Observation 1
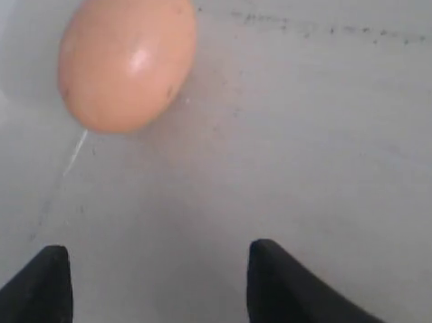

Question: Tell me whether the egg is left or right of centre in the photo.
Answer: left

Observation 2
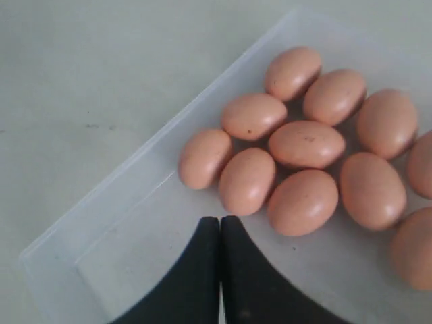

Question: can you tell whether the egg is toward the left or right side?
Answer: right

